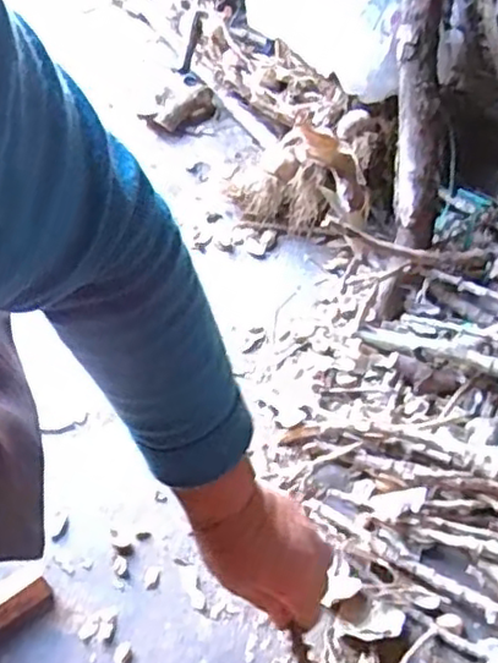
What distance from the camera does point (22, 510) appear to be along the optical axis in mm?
344

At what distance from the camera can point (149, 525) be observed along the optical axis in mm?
716

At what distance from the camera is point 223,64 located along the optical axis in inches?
39.68

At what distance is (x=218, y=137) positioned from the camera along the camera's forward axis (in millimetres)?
1030

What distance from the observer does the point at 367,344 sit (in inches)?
31.30

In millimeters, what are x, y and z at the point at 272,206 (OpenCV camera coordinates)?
(28, -153, 900)

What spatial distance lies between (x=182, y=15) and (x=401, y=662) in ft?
2.908

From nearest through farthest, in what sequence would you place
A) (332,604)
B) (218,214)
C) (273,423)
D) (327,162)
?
(332,604) < (273,423) < (327,162) < (218,214)

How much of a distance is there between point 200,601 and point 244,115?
25.38 inches

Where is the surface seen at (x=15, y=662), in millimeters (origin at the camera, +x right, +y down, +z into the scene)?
(-202, 286, 641)

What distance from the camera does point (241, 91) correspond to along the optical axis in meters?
0.984

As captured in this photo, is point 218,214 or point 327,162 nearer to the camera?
point 327,162

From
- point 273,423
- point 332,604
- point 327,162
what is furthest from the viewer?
point 327,162

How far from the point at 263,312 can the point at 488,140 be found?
1.371ft

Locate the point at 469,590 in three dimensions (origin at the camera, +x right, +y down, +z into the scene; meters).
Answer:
(0.187, 0.220, 0.643)

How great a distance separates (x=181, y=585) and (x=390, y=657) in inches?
7.53

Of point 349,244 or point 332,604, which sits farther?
point 349,244

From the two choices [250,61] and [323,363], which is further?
[250,61]

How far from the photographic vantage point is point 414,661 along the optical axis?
2.066 ft

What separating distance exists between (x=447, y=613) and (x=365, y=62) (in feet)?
1.900

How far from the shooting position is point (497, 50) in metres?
0.947

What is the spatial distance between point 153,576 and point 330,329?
0.317 metres

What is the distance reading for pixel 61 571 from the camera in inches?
27.22
